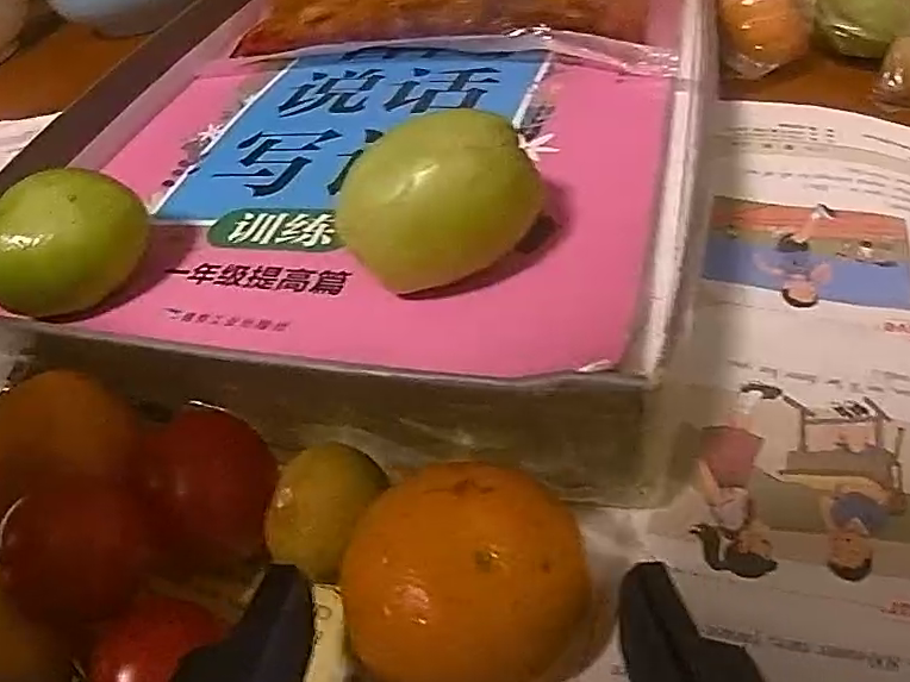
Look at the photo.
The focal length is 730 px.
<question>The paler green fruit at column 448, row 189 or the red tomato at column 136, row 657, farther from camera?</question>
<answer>The paler green fruit.</answer>
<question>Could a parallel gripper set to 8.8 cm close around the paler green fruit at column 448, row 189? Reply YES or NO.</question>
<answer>YES.</answer>
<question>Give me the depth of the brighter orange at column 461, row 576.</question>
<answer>11 cm.</answer>
